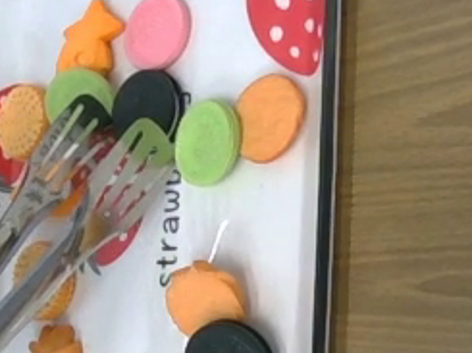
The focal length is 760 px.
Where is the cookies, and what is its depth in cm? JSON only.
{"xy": [207, 143], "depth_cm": 39.0}
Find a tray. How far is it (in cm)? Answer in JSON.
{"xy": [303, 236], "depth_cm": 36.0}
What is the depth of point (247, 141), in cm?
37.6
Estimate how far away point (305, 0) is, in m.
0.371
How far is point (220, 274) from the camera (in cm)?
36.6
